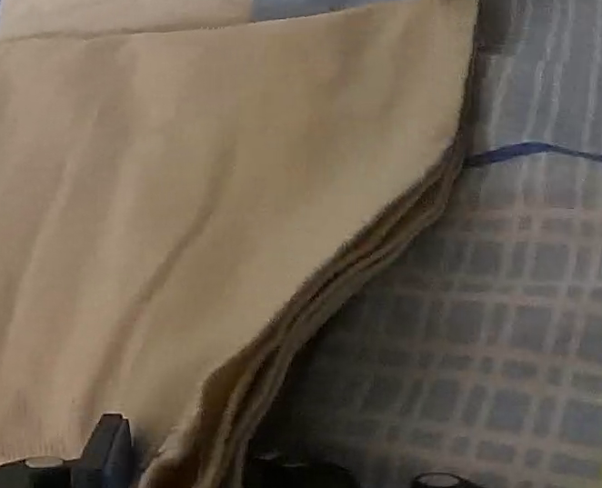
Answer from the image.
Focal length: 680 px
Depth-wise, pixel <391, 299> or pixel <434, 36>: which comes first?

Pixel <391, 299> is the nearer one.

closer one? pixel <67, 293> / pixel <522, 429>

Should be pixel <522, 429>.

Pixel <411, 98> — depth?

It's about 17.5 cm away.

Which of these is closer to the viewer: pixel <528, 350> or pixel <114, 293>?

Pretty sure it's pixel <528, 350>.

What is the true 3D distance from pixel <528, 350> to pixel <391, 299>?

They're about 3.3 cm apart.

